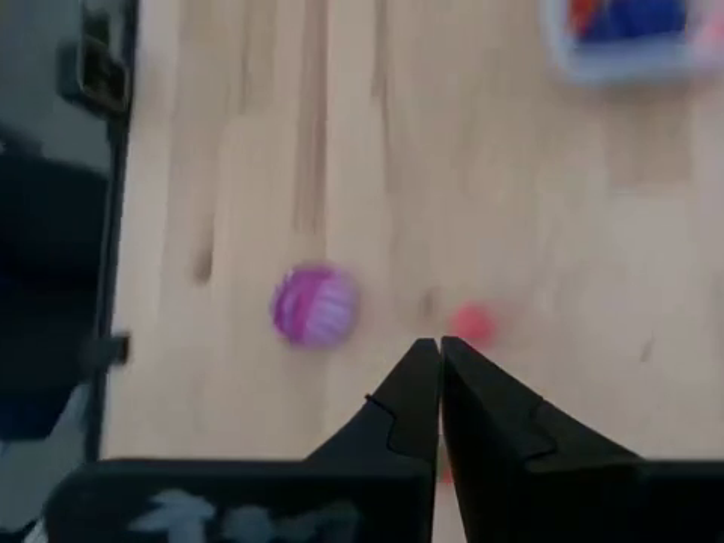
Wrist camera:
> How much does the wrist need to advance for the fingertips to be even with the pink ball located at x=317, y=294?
Approx. 7 in.
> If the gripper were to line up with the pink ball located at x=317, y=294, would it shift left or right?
Left.
